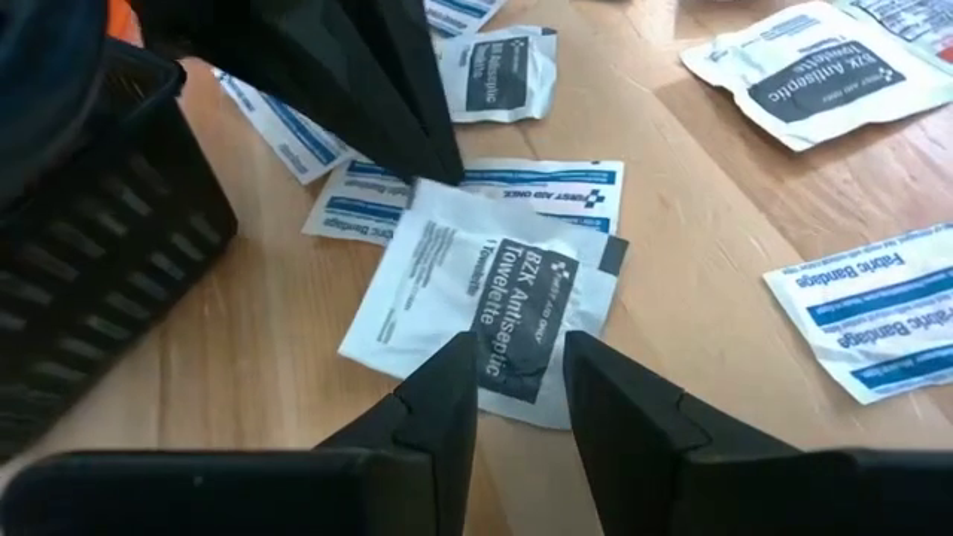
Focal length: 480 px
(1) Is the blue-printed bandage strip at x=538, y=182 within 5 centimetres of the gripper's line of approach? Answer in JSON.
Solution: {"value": true}
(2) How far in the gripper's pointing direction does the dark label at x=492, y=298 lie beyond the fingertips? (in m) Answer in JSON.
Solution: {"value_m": 0.02}
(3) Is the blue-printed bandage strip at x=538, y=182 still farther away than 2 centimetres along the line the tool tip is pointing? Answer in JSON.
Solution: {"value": true}
